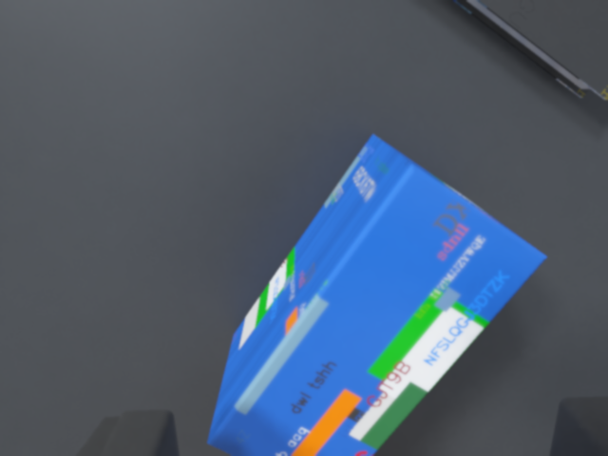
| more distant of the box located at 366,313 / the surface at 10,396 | surface at 10,396 |
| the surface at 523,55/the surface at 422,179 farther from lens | surface at 523,55 |
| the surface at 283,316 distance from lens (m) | 0.10 |
